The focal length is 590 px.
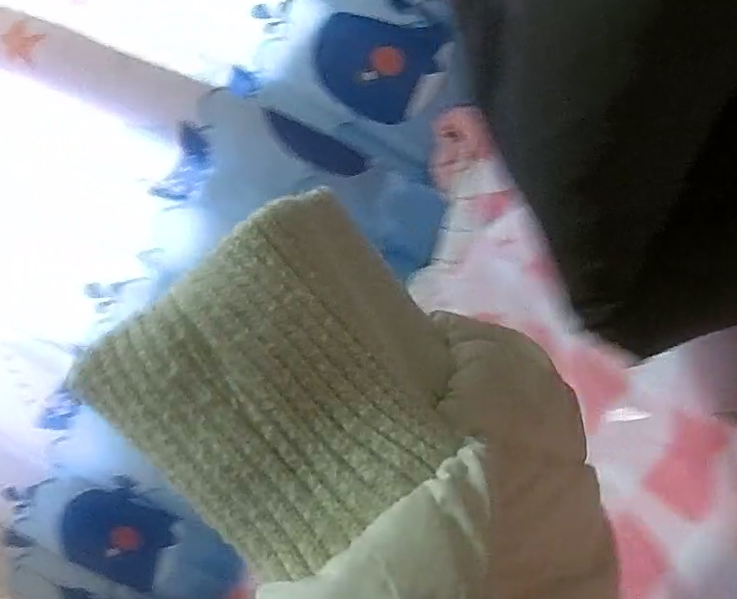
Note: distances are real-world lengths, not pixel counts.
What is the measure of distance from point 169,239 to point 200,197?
8.7 centimetres

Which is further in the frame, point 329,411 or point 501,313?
point 501,313

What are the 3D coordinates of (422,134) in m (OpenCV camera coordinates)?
(0.095, -0.302, 1.044)

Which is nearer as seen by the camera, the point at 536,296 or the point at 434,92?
the point at 536,296

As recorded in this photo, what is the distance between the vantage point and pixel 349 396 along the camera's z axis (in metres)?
0.095

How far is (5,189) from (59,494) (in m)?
0.573

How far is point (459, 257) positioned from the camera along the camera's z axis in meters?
0.768

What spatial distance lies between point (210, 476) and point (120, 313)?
956 millimetres

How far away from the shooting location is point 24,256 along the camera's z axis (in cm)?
92.0

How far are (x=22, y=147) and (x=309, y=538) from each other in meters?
1.056

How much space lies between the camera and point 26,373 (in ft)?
3.073

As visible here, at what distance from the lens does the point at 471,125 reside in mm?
1037

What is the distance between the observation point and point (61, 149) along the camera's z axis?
91.3cm

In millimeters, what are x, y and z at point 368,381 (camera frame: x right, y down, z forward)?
(0, 13, 97)

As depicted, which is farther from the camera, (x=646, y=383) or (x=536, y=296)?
(x=536, y=296)

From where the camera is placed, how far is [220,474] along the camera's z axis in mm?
91

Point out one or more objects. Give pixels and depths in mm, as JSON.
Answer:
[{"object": "ribbed knit cuff", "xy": [275, 390], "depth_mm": 94}]

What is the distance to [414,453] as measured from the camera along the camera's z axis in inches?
3.65
